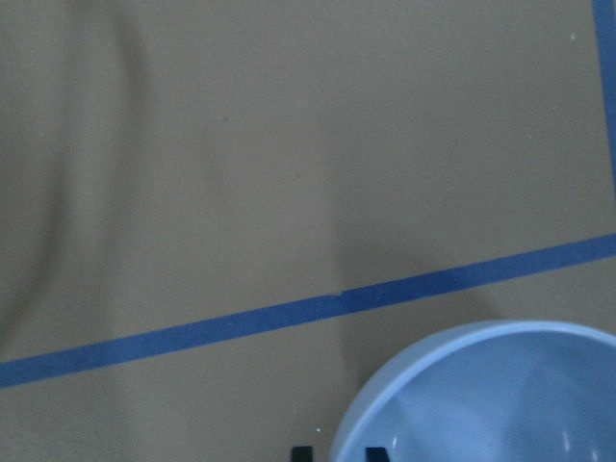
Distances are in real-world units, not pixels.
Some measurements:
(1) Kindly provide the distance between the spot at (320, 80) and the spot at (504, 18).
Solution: It's about 80 millimetres.
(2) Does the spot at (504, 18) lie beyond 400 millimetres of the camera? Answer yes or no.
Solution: No
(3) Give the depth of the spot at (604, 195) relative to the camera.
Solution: Depth: 192 millimetres.
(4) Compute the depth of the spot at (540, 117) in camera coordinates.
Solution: It's about 186 millimetres away.
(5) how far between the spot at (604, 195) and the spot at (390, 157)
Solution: approx 96 millimetres
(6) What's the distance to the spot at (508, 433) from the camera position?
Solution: 192 millimetres or so.
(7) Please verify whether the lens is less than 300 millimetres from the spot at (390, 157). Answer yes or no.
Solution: Yes
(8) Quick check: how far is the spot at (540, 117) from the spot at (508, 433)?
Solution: Straight line: 135 millimetres.
